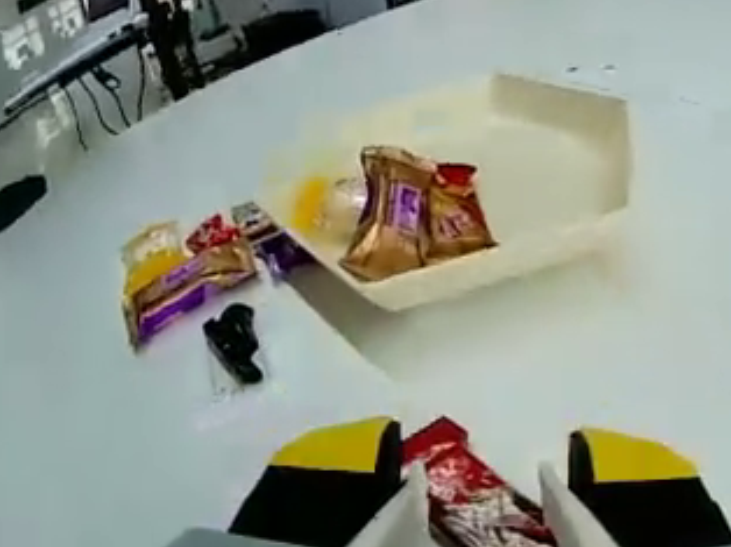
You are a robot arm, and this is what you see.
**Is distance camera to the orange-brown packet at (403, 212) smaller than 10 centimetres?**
No

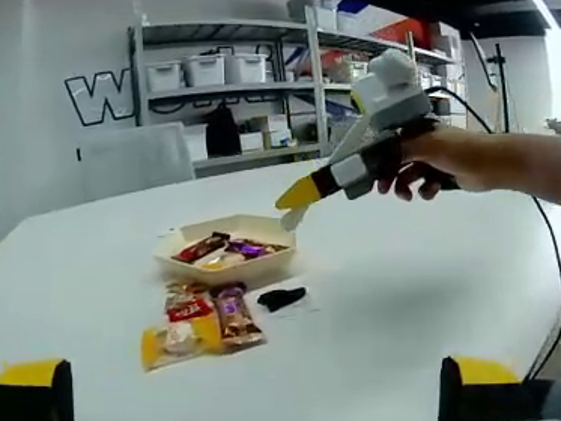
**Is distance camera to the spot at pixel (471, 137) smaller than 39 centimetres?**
Yes

